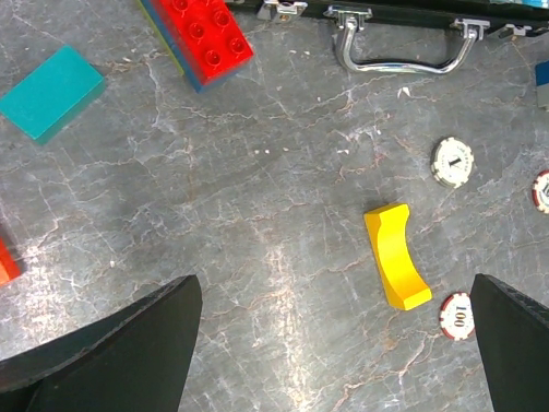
How do pixel <154, 116> and pixel <465, 231> compare, which is closer to the camera? -> pixel <154, 116>
i need the depth for pixel <525, 132>
Answer in mm. -> 402
Report the depth value at pixel <155, 27>. Answer in mm. -> 313
depth of pixel <525, 400>
Answer in mm. -> 97
How much larger is the depth of pixel <412, 369> than that of pixel <7, 235> (mm)? -> 75
How far is it from pixel <465, 231> over to pixel <154, 116> (mm)? -> 256
Distance of pixel <7, 235> relative to pixel <155, 27> (mm)? -> 151
